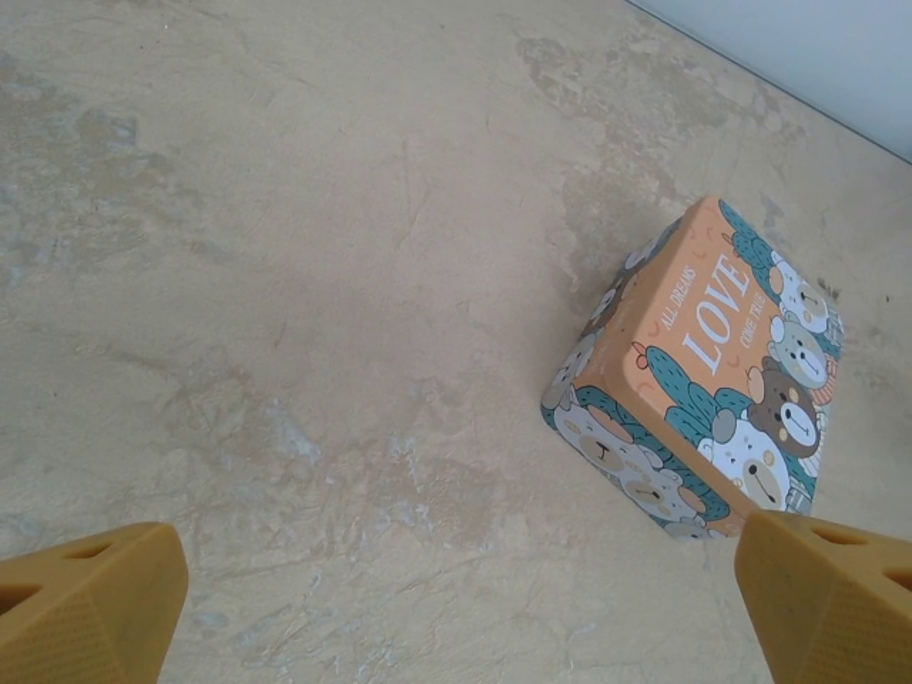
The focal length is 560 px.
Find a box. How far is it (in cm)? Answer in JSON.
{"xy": [691, 391], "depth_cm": 27.5}
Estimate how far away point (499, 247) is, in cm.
35.3
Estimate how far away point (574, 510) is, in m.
0.306
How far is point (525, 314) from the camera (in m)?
0.342
